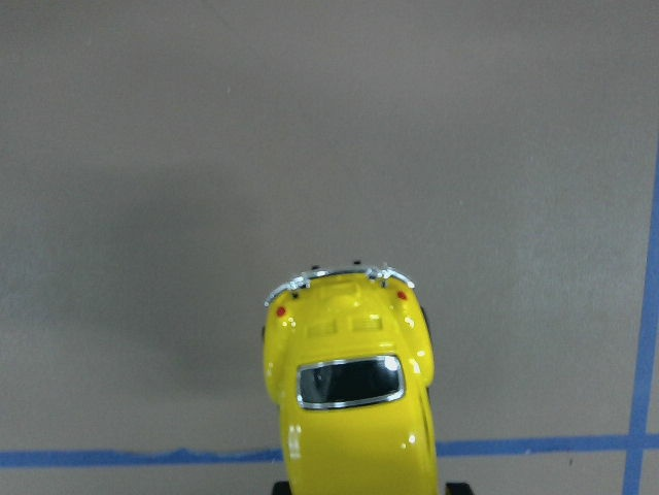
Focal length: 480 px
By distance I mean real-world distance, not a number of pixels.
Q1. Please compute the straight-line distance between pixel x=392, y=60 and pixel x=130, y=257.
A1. 15.9 cm

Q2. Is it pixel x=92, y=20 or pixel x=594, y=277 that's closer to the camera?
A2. Pixel x=92, y=20

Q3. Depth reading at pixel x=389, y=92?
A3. 23.0 cm

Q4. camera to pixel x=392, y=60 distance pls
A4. 22.8 cm

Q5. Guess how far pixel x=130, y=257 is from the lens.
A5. 23.5 cm

